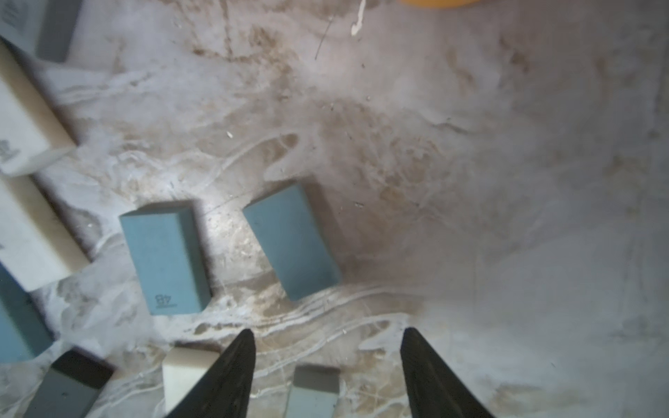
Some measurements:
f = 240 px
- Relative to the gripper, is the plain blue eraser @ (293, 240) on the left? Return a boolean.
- true
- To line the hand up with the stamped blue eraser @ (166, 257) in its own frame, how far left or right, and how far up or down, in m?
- left 0.068 metres, then up 0.028 metres
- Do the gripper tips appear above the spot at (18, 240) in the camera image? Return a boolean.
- false
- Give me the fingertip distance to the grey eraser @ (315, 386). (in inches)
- 1.7 inches
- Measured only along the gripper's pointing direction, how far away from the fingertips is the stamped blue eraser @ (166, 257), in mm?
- 14 millimetres
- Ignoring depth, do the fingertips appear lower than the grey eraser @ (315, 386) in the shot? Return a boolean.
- false
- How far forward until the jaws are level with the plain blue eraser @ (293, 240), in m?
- 0.016 metres
